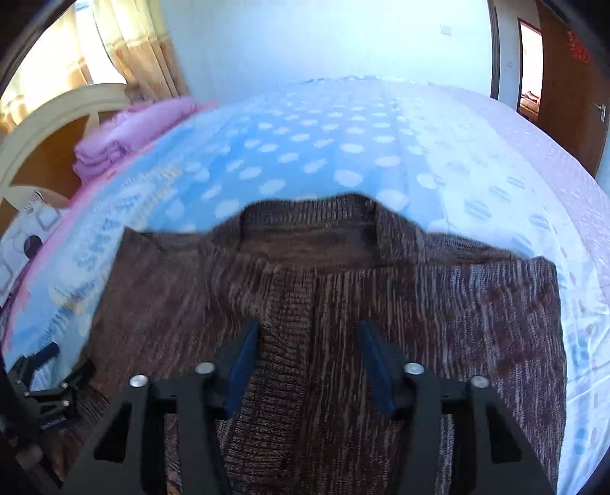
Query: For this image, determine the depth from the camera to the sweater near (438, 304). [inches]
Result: 4.5
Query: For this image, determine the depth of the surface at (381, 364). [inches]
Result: 3.1
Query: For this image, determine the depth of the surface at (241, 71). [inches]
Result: 56.1
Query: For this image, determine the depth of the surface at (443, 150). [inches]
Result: 9.6
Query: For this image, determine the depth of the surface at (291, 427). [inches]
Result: 3.8
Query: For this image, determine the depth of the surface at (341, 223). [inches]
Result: 6.7
